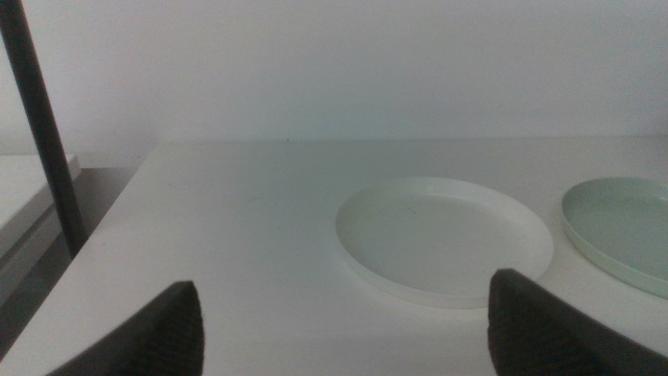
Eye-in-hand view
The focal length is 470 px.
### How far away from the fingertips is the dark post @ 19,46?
about 37.0cm

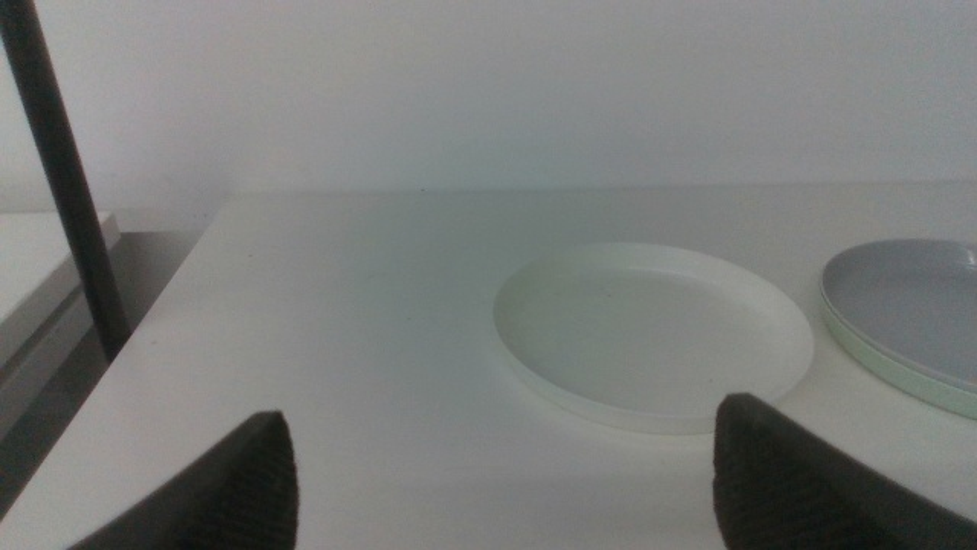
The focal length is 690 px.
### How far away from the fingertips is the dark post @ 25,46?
about 37.0cm

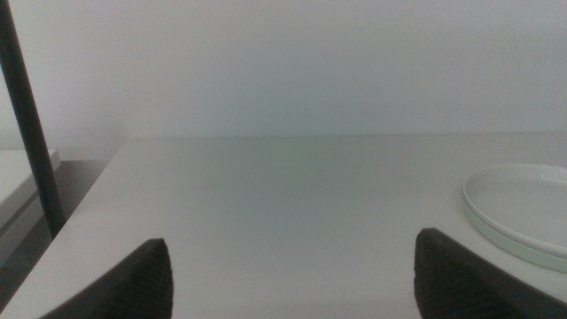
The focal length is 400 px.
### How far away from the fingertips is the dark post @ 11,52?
about 37.3cm

